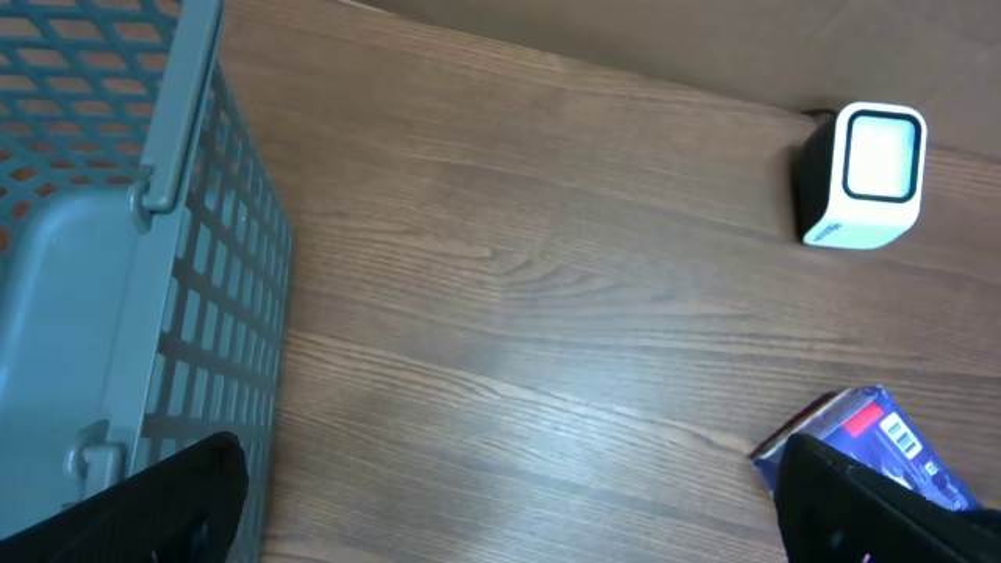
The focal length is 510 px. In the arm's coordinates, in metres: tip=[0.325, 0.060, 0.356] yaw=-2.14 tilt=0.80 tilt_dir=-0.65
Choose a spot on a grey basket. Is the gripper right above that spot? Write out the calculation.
Grey basket: pixel (147, 233)
Going straight down, the gripper lands at: (464, 460)
Offset right in the picture ≈ -0.139 m
Offset up in the picture ≈ 0.087 m
Picture right, in the arm's axes = (cos(yaw), sin(yaw)) = (cos(-2.14), sin(-2.14)) = (-0.539, -0.842)
Picture up, in the arm's axes = (-sin(yaw), cos(yaw)) = (0.842, -0.539)
Move = offset right × picture right + offset up × picture up = -0.139 × (-0.539, -0.842) + 0.087 × (0.842, -0.539) = (0.148, 0.070) m
Goal = tip + move = (0.325, 0.060) + (0.148, 0.070) = (0.473, 0.130) m
Distance to move = √(0.148² + 0.070²) = 0.164 m
Lined up (within 0.02 m)? 0.164 ≥ 0.02, so no
